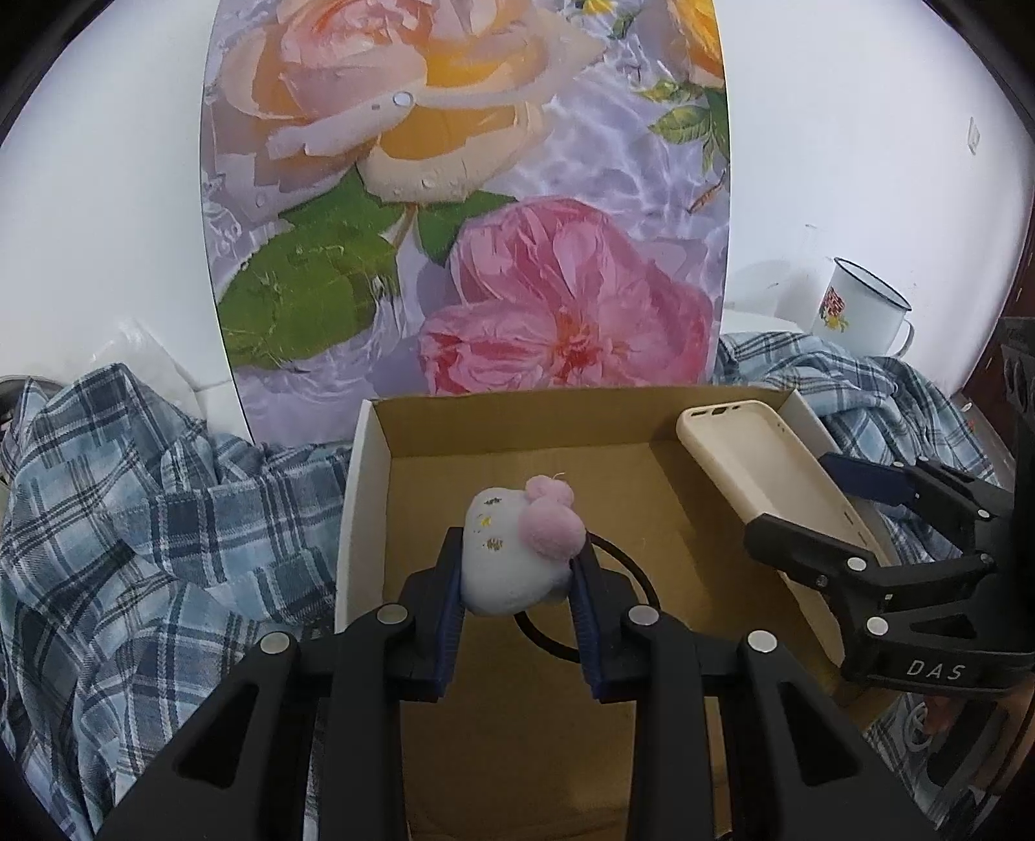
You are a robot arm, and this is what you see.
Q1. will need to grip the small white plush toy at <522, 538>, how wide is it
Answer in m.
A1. Approximately 0.032 m.

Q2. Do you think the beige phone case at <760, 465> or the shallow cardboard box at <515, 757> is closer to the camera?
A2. The shallow cardboard box.

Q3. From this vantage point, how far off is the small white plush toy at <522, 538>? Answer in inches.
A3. Approximately 3.7 in.

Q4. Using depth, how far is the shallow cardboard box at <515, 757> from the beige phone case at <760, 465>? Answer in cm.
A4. Approximately 17.0 cm.

